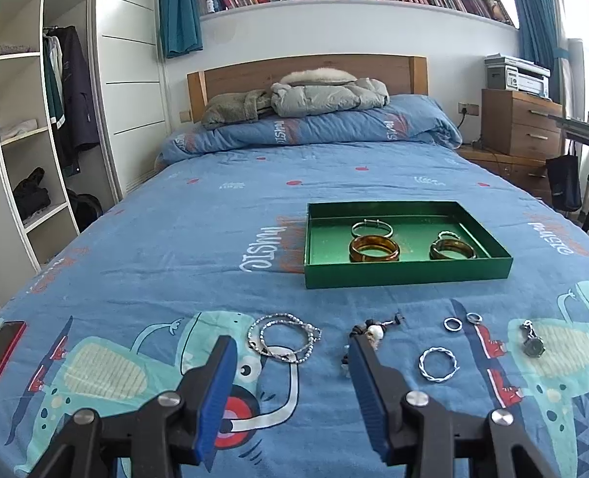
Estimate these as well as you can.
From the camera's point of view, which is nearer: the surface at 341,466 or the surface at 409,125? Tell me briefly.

The surface at 341,466, it seems.

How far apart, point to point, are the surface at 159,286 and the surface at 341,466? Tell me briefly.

Looks like 0.357 metres.

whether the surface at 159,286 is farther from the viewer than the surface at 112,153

no

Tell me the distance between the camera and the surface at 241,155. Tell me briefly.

1.304 metres or so.

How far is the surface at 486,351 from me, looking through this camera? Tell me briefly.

The camera is 0.253 metres from the surface at 486,351.

